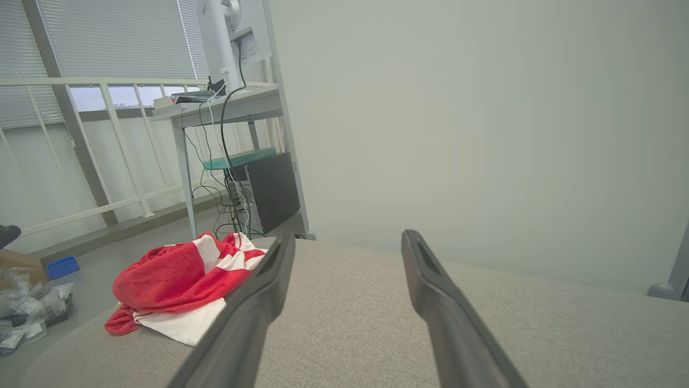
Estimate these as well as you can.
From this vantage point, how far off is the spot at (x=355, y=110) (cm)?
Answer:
73.0 centimetres
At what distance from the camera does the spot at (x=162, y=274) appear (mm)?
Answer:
358 millimetres
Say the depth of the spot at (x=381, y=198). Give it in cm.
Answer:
78.4 centimetres
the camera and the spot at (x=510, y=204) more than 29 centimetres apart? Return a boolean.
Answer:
True
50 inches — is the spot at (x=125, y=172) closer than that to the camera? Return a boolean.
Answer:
False
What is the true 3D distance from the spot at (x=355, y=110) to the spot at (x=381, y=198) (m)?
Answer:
0.259 metres
